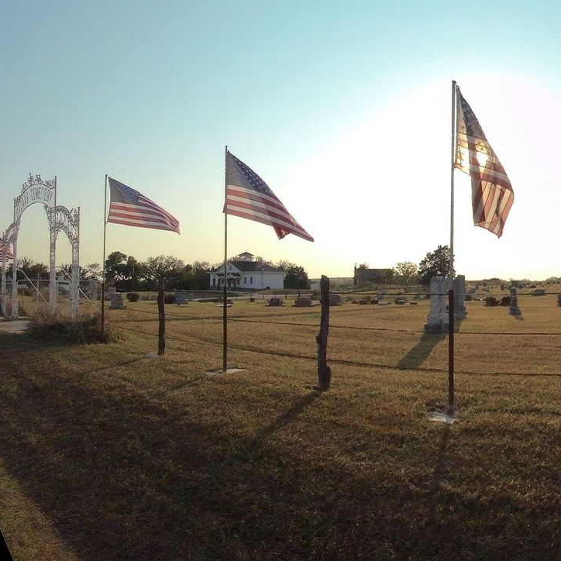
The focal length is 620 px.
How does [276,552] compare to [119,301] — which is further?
[119,301]

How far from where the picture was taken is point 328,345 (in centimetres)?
1666

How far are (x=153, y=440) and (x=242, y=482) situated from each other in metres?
2.23

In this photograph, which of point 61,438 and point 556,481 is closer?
point 556,481

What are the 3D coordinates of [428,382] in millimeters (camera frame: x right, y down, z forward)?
(2450, 1690, 10215)

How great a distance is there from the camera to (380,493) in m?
5.97

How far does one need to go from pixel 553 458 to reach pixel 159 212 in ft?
40.7

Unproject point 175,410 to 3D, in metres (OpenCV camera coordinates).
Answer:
(-1.57, 1.95, 9.47)

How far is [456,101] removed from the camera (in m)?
11.2

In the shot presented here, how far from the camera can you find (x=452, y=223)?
451 inches

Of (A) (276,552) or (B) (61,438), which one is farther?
(B) (61,438)

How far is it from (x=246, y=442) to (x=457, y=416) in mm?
2684

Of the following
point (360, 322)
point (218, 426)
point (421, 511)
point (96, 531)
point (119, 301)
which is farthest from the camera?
point (119, 301)

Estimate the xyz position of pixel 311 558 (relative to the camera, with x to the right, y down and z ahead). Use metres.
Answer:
(0.27, 2.40, 5.42)

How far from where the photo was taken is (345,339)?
18243 mm

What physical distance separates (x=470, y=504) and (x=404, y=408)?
2830 millimetres

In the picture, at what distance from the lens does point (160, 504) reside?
6.90 m

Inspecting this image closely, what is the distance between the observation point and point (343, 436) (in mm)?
7454

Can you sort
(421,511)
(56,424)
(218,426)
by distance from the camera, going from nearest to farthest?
(421,511) → (218,426) → (56,424)

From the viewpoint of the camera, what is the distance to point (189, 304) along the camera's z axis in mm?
39213

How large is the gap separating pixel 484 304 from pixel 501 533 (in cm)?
3145

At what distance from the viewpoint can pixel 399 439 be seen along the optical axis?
7.14 metres

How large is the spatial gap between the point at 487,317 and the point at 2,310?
2185 centimetres
